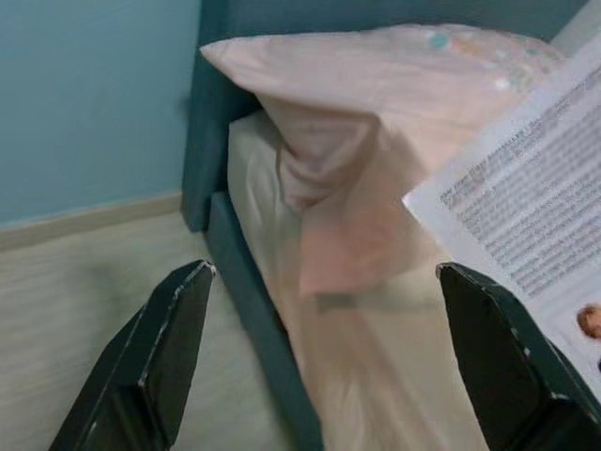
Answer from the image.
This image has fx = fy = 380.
The distance between the lens and point x=89, y=247 is 93.8 centimeters.
The straight-line distance between point x=165, y=194 and point x=549, y=318 is 89.6 centimeters.
Straight-line distance, point x=585, y=275 to point x=250, y=168: 51.7 centimeters.
Measured point to point, point x=89, y=247 and point x=424, y=33 are 86.5 centimeters apart.
